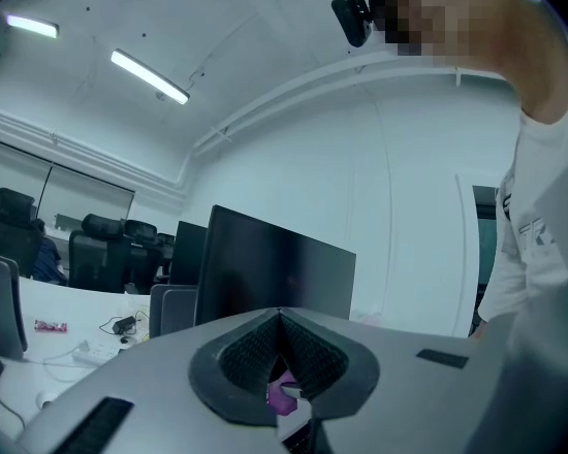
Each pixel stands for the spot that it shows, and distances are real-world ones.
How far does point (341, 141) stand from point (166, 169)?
316.5 cm

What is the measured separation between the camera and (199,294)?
0.645 feet

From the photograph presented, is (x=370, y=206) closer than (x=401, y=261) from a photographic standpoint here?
No

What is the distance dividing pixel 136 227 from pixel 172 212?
217.1 centimetres

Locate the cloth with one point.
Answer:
(279, 399)

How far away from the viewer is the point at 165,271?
82.69 inches

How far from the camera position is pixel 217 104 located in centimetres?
212.4

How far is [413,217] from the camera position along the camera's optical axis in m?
0.90

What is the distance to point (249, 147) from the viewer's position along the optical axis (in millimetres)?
2287

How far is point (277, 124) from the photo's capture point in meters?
2.05

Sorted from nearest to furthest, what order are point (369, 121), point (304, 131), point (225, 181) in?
1. point (369, 121)
2. point (304, 131)
3. point (225, 181)

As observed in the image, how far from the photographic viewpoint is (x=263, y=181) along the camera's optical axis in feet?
6.12

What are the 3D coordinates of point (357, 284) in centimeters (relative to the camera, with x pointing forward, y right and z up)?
(101.3, 52.7, -40.5)

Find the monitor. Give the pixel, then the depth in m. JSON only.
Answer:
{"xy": [271, 273], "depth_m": 0.290}

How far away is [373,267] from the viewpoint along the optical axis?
982 mm

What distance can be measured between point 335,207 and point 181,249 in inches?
44.56

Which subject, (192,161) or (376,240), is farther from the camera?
(192,161)

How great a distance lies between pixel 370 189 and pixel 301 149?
0.92 meters

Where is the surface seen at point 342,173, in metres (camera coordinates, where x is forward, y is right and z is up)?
(1.295, 0.512, 0.469)
